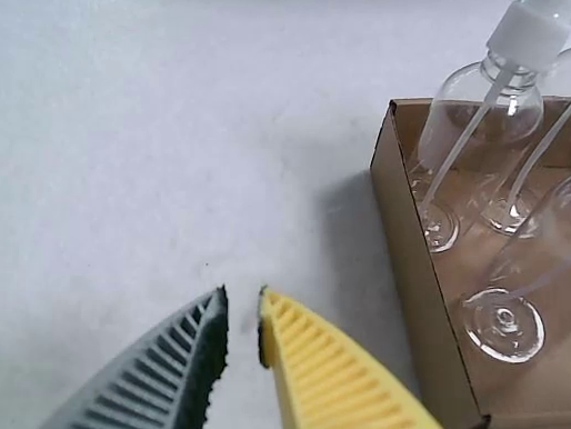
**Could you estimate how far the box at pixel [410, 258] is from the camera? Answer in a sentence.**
The distance from the camera to the box at pixel [410, 258] is 0.233 metres.

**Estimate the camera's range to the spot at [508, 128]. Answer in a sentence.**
From the viewpoint of this photo, the spot at [508, 128] is 0.203 metres away.

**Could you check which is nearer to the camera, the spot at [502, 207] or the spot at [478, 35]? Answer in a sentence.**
When the spot at [502, 207] and the spot at [478, 35] are compared by distance to the camera, the closer is the spot at [502, 207].

